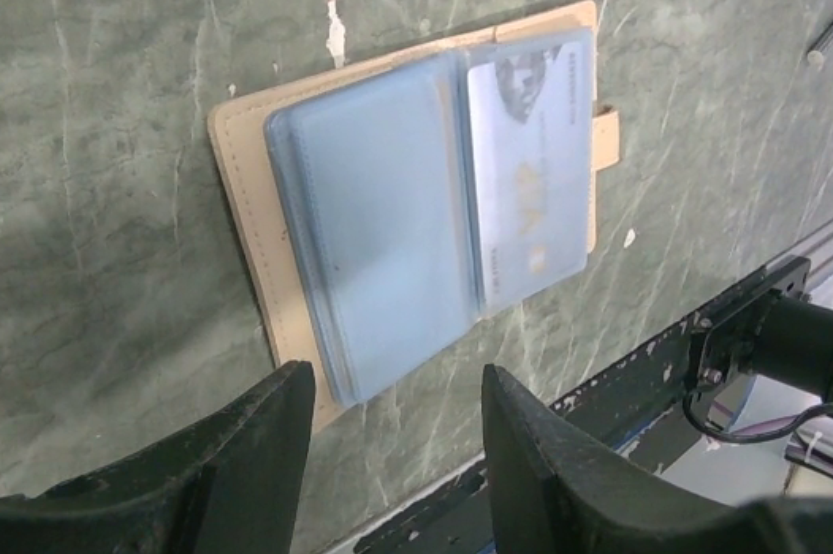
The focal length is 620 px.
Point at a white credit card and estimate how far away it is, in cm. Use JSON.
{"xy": [529, 95], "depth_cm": 20.9}
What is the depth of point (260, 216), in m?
0.160
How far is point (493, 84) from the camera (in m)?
0.197
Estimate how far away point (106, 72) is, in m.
0.132
